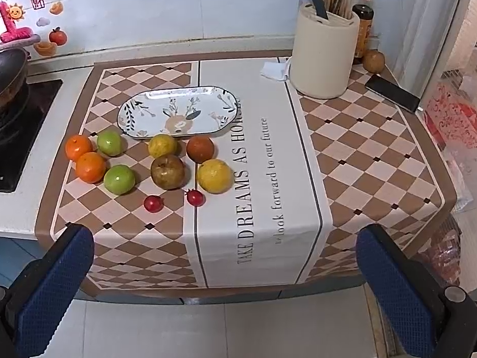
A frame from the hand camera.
(1) Placing cropped thumbnails of the reddish fruit @ (x=199, y=148) and the phone side by side in their original left-to-right order, which would be at the right end, the reddish fruit @ (x=199, y=148) or the phone?
a) the reddish fruit b) the phone
Solution: b
(2) If a wiper moved leftward across the whole photo, which would it pass later, the reddish fruit @ (x=199, y=148) or the phone?
a) the reddish fruit b) the phone
Solution: a
(3) Scanning the photo bottom row first and moving up, which gets encountered earlier, the brown pear or the phone?
a) the brown pear b) the phone
Solution: a
(4) Compared with the spot now at the image centre, does the cream utensil holder @ (x=323, y=53) slip out of the picture later or earlier when the camera turns left?
a) later b) earlier
Solution: b
